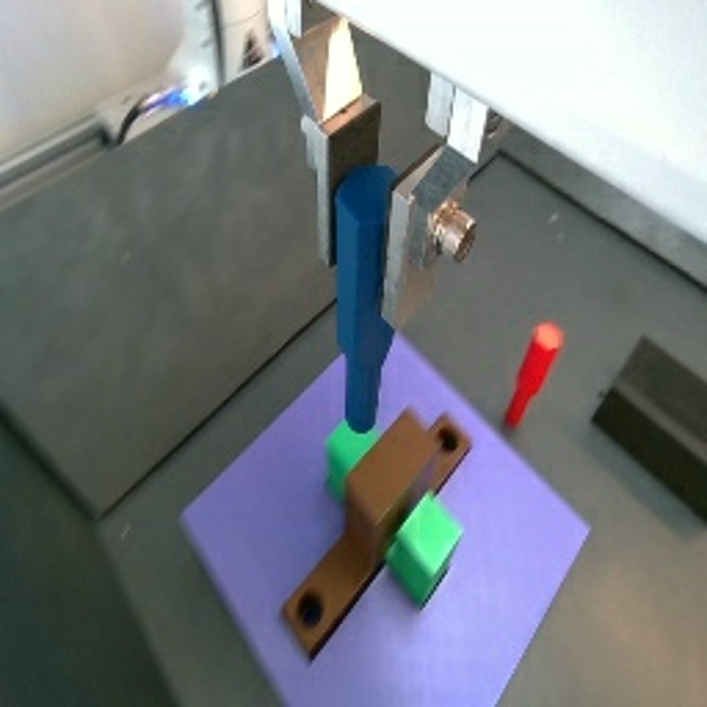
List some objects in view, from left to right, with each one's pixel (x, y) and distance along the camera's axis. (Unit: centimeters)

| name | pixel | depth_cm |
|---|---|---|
| purple square board | [269, 517] | 33.9 |
| green block | [343, 448] | 30.6 |
| brown bracket | [410, 459] | 27.5 |
| green block | [418, 556] | 27.3 |
| red plastic peg | [548, 338] | 36.4 |
| black rectangular block | [655, 407] | 44.4 |

